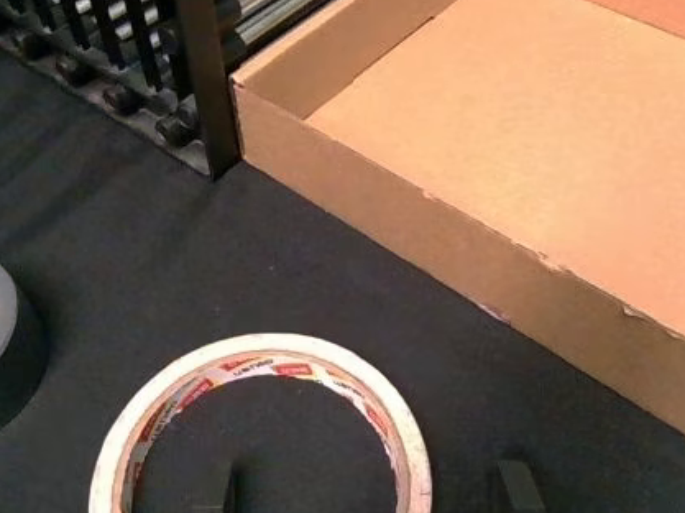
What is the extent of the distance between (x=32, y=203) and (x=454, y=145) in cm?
16.8

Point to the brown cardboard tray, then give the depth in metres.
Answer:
(585, 163), 0.260 metres

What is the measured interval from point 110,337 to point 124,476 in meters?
0.051

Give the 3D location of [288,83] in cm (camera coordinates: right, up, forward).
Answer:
(-2.1, 6.7, 25.3)

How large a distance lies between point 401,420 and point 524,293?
5.4 cm

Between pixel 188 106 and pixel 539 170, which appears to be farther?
pixel 539 170

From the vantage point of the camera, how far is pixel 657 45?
31.0 centimetres

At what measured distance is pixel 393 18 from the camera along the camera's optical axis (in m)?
0.294

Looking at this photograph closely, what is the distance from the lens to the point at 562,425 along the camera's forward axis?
19.1 cm

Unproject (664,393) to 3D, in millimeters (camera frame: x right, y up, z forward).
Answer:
(93, -40, 183)

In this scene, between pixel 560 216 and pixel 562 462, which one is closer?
pixel 562 462

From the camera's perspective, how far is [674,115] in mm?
278

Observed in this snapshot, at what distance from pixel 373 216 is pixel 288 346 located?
0.055 m

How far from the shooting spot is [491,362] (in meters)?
0.204

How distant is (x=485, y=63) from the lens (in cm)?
30.1

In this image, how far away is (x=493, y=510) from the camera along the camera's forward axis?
0.548 ft

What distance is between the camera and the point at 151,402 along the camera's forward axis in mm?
192

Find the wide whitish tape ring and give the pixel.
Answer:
(260,472)

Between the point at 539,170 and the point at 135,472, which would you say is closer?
the point at 135,472
